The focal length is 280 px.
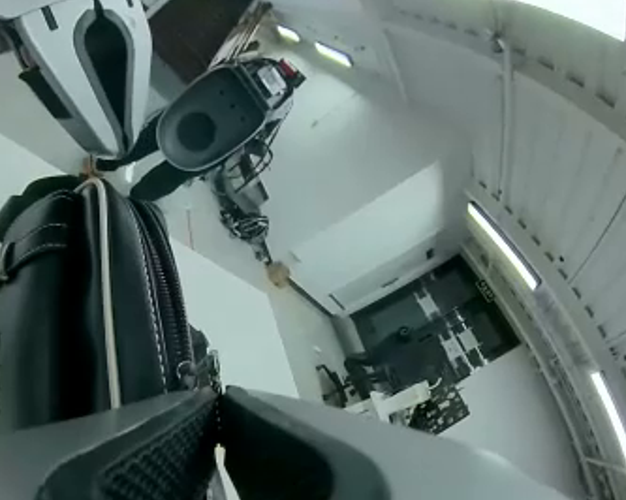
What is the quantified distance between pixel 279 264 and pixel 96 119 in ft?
11.093

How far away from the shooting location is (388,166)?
342.8cm

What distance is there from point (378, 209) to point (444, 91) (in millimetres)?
1542

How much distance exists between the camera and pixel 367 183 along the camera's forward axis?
3443 mm

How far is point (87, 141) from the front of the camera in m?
0.122

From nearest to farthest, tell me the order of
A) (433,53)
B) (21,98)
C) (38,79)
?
(38,79) < (21,98) < (433,53)

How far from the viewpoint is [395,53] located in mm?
3147

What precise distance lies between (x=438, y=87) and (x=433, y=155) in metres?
0.770

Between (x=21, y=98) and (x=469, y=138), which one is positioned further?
(x=469, y=138)

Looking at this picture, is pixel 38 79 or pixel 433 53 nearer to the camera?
pixel 38 79

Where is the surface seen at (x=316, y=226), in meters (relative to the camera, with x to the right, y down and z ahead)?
(0.051, -0.280, 3.458)

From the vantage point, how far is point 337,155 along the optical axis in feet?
12.341

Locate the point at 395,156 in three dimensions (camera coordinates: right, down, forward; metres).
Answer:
(1.019, -1.098, 3.430)

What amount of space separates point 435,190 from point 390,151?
75.9 cm

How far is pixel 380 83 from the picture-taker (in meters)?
3.982

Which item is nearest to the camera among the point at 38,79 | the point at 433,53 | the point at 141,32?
the point at 38,79

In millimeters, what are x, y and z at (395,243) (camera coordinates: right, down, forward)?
(1176, -94, 4149)

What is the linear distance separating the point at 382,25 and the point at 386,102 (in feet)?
3.822

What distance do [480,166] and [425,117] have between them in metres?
0.875

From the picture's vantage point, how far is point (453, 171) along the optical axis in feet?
11.534

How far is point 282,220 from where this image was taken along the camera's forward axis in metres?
3.664

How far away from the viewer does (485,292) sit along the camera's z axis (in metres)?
4.314
